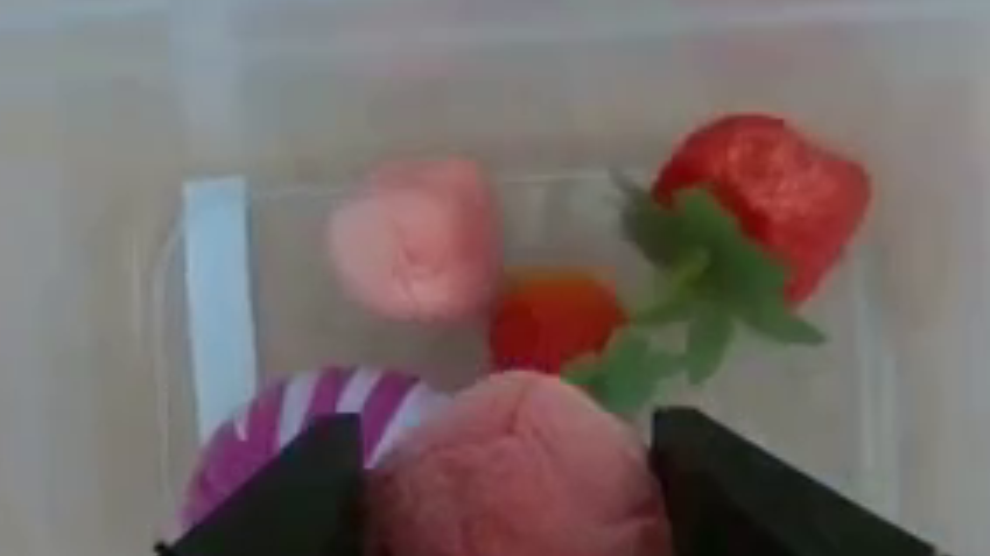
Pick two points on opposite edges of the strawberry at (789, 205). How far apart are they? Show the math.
Physical span ≈ 2.9 cm
Edge pixels: (694, 130), (845, 249)
Span in pixels = √((845 − 694)² + (249 − 130)²) = 192 px
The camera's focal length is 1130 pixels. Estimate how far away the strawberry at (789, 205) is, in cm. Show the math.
Distance from the camera = focal length × physical span ÷ span in pixels = 1130 × 2.9 ÷ 192 = 17.1 cm
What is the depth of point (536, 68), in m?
0.203
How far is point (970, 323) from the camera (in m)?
0.192
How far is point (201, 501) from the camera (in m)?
0.177
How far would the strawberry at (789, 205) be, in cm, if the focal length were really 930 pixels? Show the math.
Distance from the camera = focal length × physical span ÷ span in pixels = 930 × 2.9 ÷ 192 = 14.0 cm
